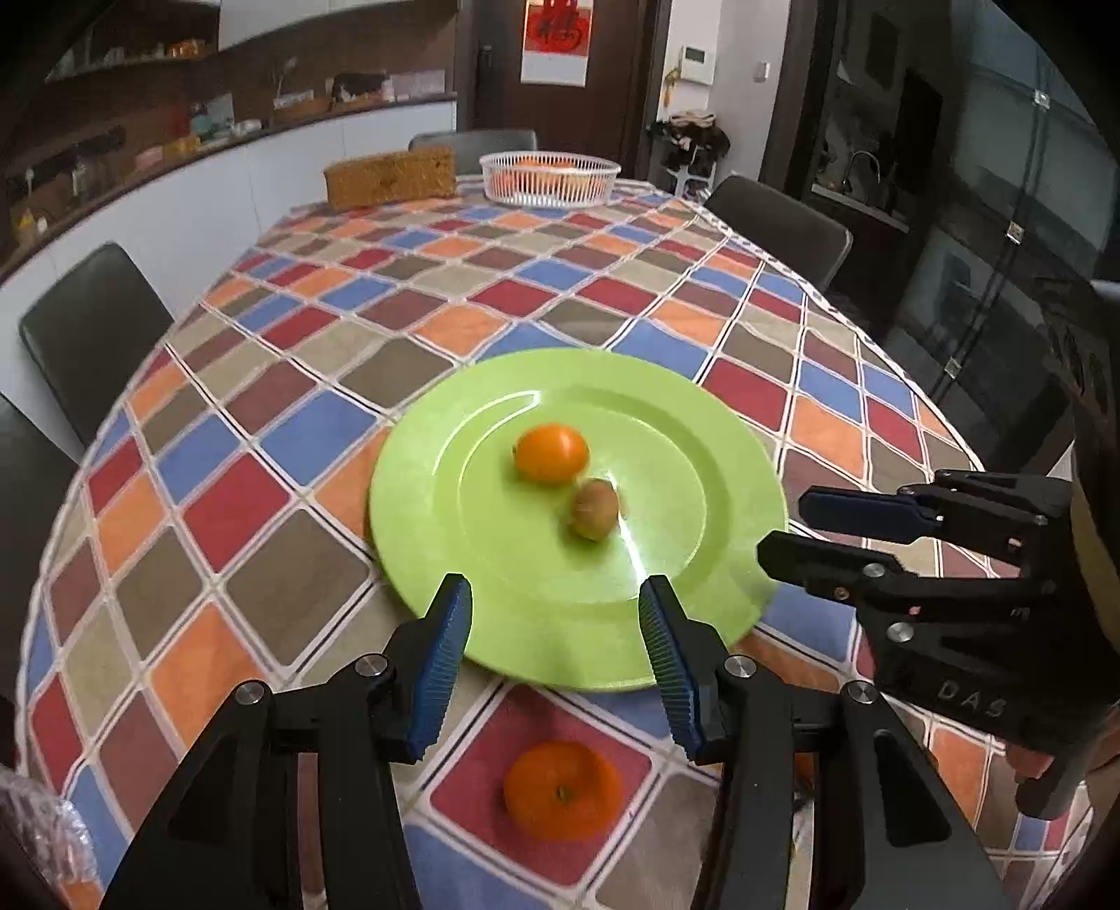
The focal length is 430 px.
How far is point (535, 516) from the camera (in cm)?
21.9
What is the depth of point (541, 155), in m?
0.719
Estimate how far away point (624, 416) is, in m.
0.272
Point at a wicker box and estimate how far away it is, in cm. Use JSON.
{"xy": [425, 172], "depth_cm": 63.5}
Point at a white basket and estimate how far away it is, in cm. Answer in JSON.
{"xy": [515, 178], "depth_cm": 62.1}
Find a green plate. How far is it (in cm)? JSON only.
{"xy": [698, 484], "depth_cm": 23.9}
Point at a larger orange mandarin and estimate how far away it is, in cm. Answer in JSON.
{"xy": [550, 453], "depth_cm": 21.6}
